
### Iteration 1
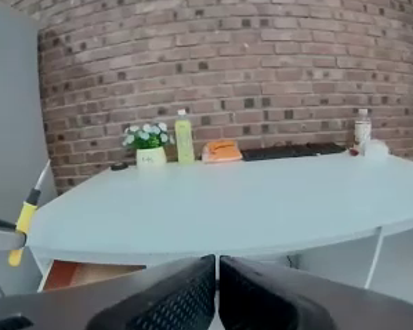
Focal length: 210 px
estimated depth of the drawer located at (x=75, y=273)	52.3 centimetres
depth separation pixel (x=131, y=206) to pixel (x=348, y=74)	30.5 centimetres

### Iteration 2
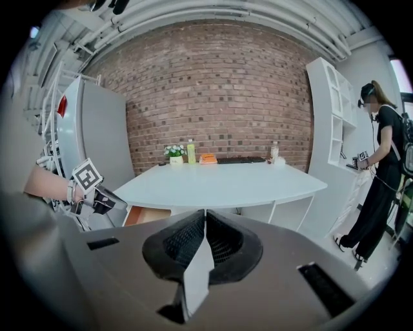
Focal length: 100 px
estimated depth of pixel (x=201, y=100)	80.0 centimetres
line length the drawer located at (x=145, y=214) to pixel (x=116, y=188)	43.8 centimetres
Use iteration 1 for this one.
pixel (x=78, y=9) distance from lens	76.4 centimetres
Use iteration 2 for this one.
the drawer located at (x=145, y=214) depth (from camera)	53.6 centimetres
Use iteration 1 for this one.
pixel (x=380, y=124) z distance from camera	85.1 centimetres
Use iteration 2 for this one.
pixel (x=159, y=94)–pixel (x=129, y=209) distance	100.1 centimetres
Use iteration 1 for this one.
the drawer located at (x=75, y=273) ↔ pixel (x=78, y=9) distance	110.5 centimetres
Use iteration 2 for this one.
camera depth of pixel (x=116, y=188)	67.1 centimetres
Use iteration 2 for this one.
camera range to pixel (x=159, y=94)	78.2 centimetres
